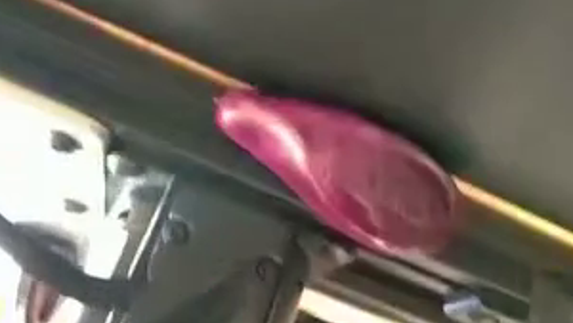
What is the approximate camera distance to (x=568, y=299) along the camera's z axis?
3.34 inches

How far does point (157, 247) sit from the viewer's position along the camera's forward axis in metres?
0.139

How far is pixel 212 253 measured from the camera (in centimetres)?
13.8

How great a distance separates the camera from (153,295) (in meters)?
0.133

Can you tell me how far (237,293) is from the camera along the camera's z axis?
9.6cm

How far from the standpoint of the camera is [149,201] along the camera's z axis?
150mm
